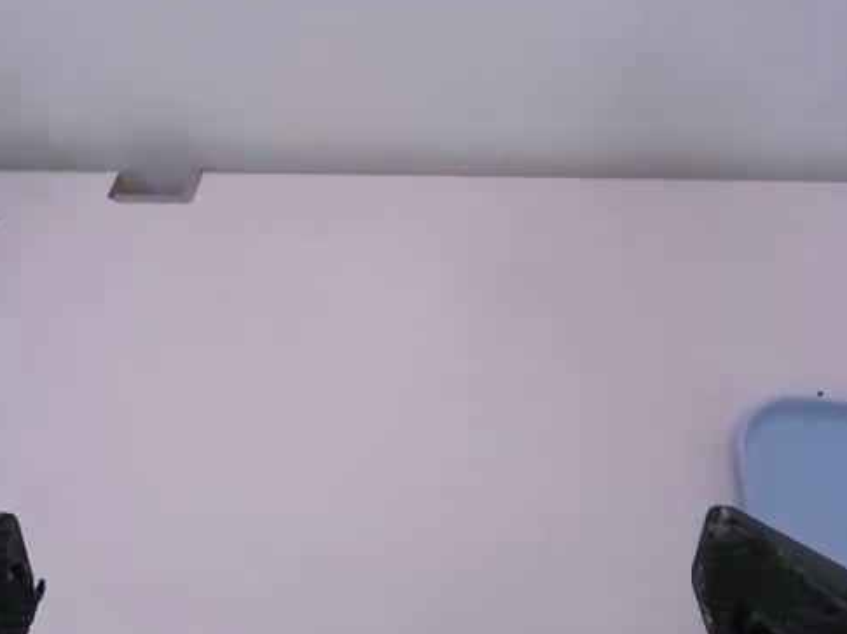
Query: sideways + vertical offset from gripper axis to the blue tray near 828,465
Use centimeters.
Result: right by 22.2 centimeters; down by 14.0 centimeters
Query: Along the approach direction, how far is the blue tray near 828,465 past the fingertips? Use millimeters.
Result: 187 millimeters
